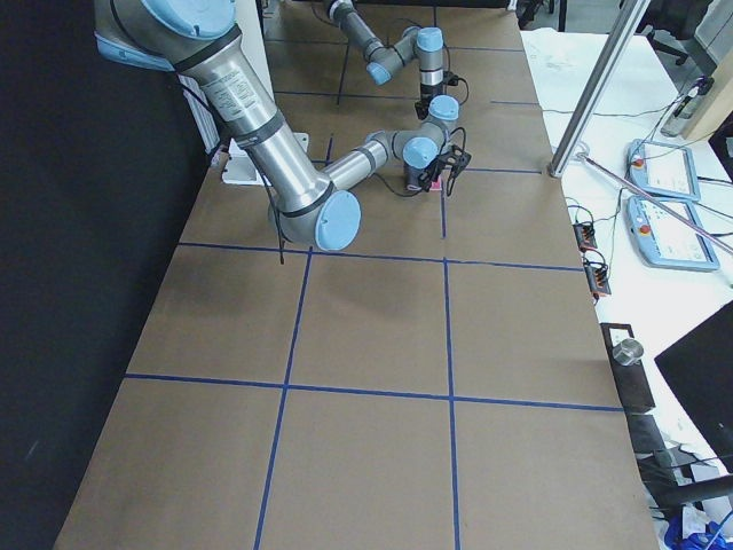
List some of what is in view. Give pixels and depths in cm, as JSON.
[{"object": "pink towel with grey back", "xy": [438, 185], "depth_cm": 139.7}, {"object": "white base mounting plate", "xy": [236, 169], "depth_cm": 142.4}, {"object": "reacher grabber stick", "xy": [582, 150], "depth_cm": 164.9}, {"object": "small metal cup", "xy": [629, 352], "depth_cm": 107.9}, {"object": "aluminium frame post", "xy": [627, 22], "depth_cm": 102.6}]
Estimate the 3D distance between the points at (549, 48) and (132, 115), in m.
1.95
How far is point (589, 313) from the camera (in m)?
1.14
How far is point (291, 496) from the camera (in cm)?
88.7
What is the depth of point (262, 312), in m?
1.14
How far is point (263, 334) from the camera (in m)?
1.10
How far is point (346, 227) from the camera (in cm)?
82.3
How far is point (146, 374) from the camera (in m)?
1.04
